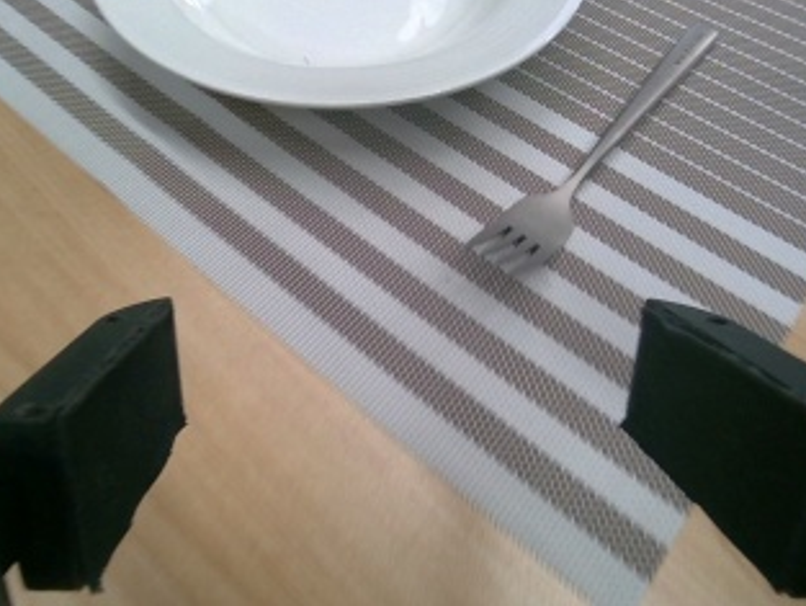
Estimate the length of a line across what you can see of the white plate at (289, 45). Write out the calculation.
Physical span ≈ 14.6 cm
Opposite edges: (135, 47), (539, 47)
Apparent span = 539 − 135 = 404 px
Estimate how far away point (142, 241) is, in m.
0.20
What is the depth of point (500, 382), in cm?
18.0
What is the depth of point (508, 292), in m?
0.20
